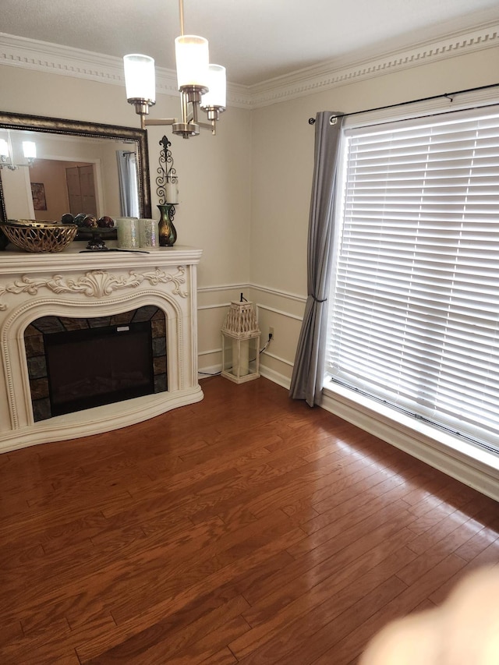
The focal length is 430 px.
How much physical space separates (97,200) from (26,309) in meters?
0.99

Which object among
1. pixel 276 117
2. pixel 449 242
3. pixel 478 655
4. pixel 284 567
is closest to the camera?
pixel 478 655

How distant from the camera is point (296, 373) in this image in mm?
3660

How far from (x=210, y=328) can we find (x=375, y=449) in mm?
1924

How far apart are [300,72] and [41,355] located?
2.83 metres

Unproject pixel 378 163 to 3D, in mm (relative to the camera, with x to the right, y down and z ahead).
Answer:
(884, -1159, 2955)

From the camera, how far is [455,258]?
8.50 ft

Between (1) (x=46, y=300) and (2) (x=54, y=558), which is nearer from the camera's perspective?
(2) (x=54, y=558)

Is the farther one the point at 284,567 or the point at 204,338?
the point at 204,338

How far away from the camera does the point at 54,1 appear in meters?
2.18

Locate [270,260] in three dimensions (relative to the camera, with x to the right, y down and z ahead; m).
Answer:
(0.20, -0.68, 4.06)

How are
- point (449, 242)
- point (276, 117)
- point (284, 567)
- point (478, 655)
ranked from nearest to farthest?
point (478, 655)
point (284, 567)
point (449, 242)
point (276, 117)

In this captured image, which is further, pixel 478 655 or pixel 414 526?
pixel 414 526

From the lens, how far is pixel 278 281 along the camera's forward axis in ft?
13.1

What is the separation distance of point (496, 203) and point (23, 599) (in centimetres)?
302

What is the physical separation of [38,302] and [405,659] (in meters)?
2.77

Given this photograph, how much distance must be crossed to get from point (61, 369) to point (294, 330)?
1.95m

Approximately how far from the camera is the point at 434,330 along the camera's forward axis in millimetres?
2754

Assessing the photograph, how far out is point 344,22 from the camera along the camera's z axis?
7.88 ft

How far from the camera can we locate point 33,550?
2.10 metres

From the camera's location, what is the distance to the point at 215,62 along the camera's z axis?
307 cm

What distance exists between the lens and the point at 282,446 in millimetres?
3053

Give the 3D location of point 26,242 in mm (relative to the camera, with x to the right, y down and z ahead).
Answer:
(-1444, -580, 2789)
